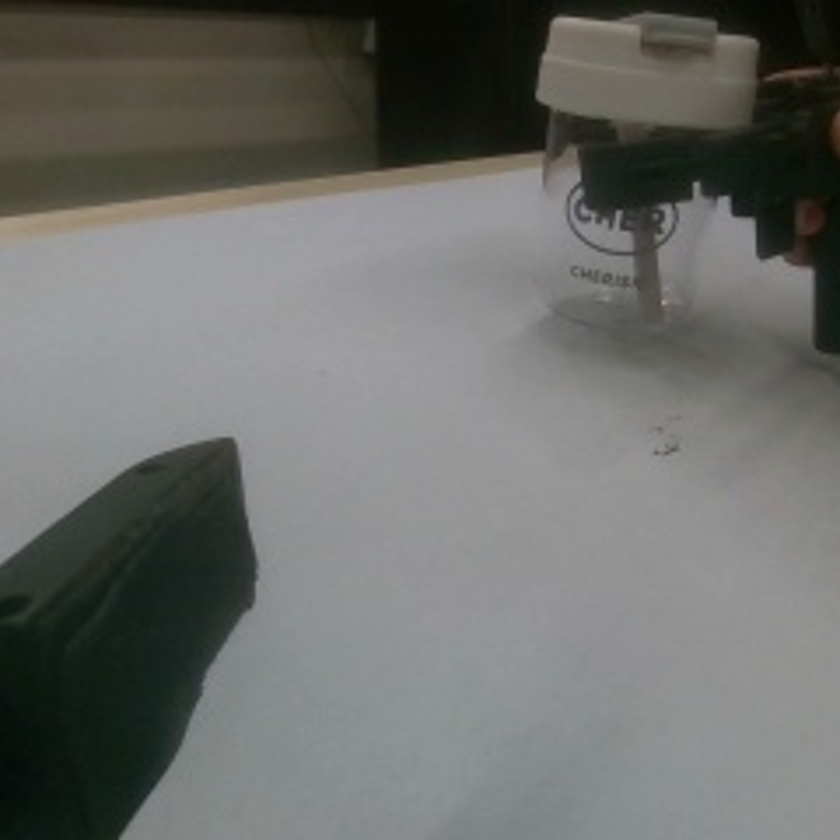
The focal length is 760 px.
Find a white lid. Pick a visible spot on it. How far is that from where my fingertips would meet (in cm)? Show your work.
Where the fingertips would meet: at (583, 470), depth ≈ 11.4 cm
White lid: at (649, 68), depth ≈ 26.3 cm
Ahead = object depth − fingertip depth = 26.3 − 11.4 = 14.9 cm
Right of the fingertips ≈ 3.6 cm
Down from the fingertips ≈ -13.0 cm
Total distance = √(ahead² + right² + down²) = √(14.9² + 3.6² + (-13.0)²) = 20.1 cm
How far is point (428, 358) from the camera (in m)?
0.31
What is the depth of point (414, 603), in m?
0.19
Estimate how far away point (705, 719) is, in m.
0.17
